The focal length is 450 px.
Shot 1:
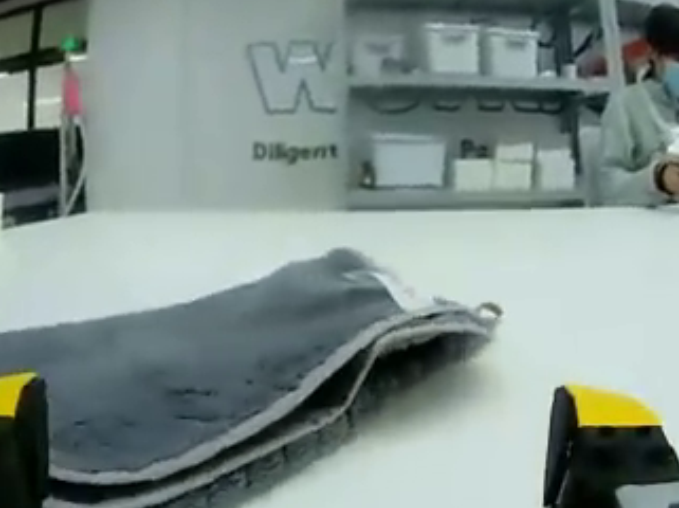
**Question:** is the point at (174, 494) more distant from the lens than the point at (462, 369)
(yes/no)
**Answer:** No

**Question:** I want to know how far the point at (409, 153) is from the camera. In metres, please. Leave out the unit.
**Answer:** 2.345

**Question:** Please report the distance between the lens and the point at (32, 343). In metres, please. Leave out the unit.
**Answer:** 0.233

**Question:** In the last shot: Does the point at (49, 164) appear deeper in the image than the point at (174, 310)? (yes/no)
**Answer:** Yes

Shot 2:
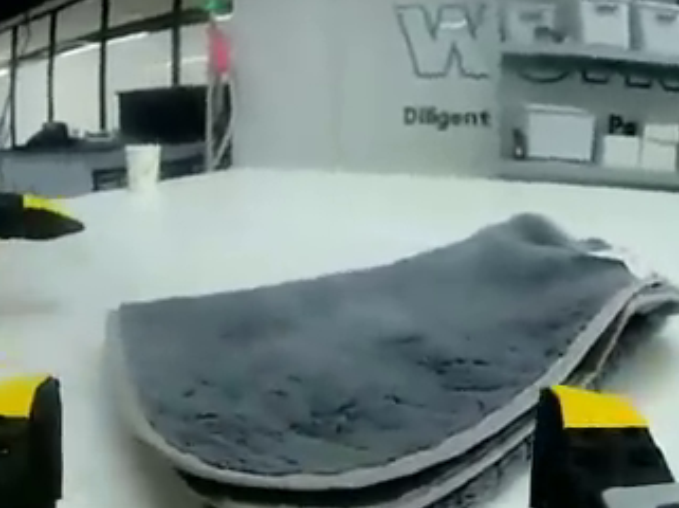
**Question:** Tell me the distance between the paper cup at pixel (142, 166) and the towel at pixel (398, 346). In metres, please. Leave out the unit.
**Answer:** 0.708

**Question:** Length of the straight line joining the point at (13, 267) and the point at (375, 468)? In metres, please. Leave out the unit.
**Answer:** 0.396

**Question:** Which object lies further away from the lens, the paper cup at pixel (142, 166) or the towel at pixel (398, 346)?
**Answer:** paper cup

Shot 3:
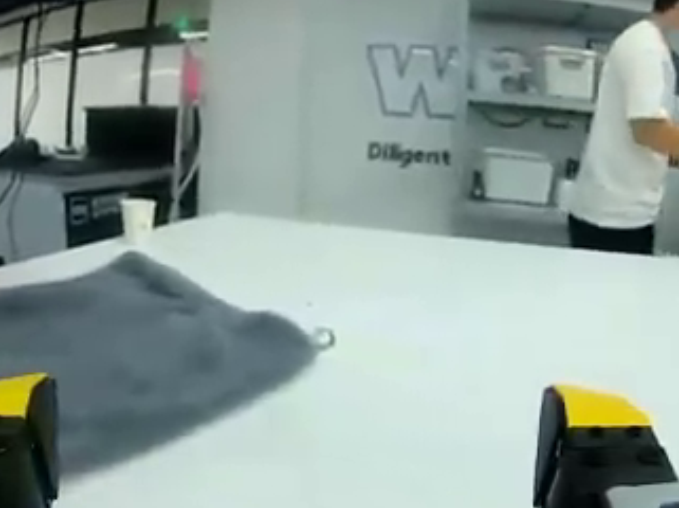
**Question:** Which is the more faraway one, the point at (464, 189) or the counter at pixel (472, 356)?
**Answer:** point at (464, 189)

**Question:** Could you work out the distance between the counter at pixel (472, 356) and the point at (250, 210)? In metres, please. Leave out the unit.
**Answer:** 2.654

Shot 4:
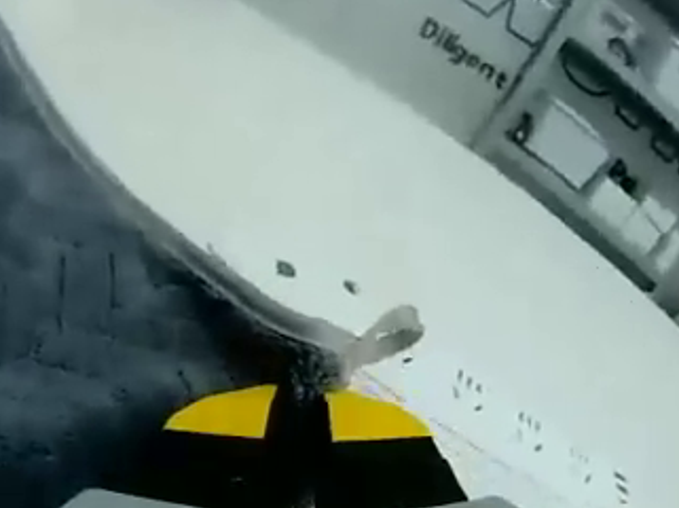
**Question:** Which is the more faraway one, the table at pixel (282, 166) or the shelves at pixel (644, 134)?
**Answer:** shelves

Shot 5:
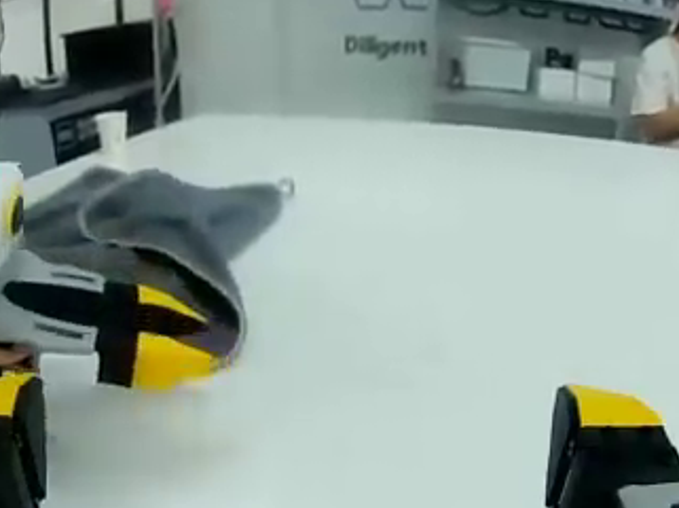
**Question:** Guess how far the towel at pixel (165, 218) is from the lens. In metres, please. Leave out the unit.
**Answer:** 0.440

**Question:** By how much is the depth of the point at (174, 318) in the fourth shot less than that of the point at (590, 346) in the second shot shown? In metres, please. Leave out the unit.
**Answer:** 0.060

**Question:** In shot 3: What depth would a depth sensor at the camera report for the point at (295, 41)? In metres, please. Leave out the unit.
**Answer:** 2.683

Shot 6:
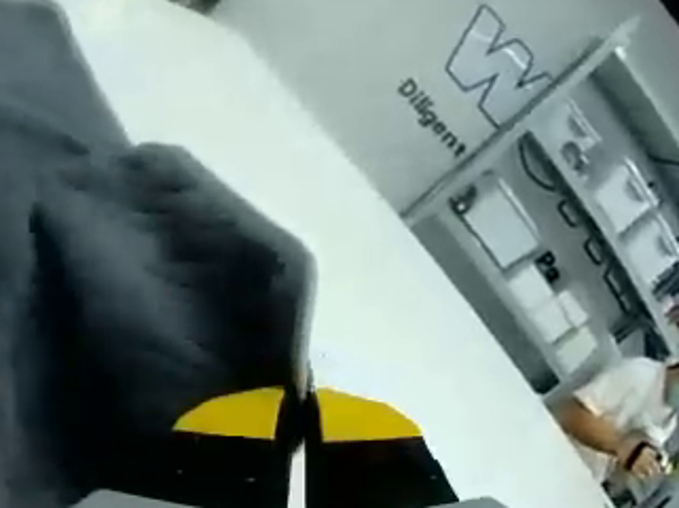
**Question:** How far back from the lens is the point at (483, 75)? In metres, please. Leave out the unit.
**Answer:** 2.340

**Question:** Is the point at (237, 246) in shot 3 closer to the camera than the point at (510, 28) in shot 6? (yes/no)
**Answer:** Yes

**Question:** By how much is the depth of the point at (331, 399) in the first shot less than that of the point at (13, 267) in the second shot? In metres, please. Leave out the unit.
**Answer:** 0.145

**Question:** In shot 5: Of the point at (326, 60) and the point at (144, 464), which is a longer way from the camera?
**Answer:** point at (326, 60)

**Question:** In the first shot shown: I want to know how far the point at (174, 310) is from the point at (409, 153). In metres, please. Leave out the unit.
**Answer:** 2.183

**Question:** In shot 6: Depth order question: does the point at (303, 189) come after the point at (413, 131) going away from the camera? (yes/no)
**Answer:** No

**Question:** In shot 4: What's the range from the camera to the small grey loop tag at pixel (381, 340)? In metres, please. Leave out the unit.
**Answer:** 0.145

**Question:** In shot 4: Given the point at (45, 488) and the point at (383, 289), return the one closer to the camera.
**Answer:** point at (45, 488)

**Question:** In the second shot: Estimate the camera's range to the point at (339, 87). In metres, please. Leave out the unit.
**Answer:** 2.727

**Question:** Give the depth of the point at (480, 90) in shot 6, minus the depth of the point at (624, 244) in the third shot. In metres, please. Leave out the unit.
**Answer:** 1.100

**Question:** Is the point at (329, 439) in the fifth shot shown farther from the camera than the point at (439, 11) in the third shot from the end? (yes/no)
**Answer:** No

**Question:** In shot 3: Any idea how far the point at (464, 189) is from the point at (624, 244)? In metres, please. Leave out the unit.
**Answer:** 1.358

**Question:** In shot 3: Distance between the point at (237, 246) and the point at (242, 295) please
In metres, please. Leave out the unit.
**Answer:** 0.289

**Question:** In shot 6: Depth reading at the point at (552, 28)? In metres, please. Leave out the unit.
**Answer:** 2.157

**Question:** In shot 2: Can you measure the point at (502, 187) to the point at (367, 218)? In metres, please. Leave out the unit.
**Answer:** 0.444

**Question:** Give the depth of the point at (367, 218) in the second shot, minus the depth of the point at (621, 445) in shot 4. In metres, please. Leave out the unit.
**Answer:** 0.372

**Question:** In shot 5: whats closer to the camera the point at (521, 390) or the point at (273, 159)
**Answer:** point at (521, 390)

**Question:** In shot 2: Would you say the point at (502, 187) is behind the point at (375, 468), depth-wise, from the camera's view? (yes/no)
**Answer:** Yes

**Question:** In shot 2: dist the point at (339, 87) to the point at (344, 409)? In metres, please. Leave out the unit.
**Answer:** 2.794

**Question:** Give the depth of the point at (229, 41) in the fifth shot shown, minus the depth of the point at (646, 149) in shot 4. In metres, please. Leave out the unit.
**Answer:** 0.615

